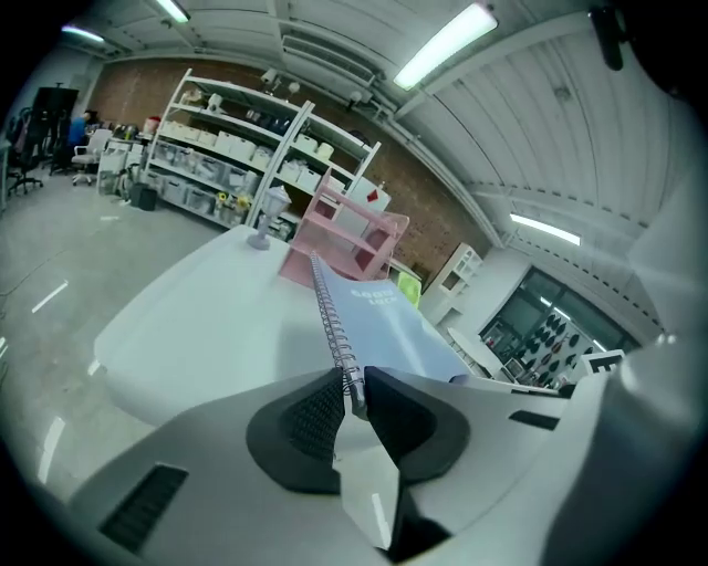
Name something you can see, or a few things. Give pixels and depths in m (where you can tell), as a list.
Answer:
- notebook (386,321)
- organizer (349,238): 0.399 m

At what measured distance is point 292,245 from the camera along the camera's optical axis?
0.379 meters

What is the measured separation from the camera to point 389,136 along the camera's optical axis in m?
2.183

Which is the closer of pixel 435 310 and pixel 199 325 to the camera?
pixel 199 325

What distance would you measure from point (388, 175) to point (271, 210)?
2809 millimetres

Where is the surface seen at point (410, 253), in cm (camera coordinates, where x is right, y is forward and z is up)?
(121.7, 331.4, 65.5)

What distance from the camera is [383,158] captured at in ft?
7.758

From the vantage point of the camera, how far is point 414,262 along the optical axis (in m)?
3.434

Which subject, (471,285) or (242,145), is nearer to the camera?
(242,145)

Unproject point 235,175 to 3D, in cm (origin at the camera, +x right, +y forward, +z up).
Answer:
(-141.9, 157.1, 134.3)

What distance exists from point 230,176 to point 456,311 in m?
5.165

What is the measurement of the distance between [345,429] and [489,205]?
14.113 ft

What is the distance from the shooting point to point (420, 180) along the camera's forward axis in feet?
8.588

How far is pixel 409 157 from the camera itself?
2.392 metres

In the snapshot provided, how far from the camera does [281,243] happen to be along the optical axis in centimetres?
60.0

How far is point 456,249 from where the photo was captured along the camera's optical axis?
342.8cm

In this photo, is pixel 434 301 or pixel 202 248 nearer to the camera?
pixel 202 248

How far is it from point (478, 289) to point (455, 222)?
5.808ft
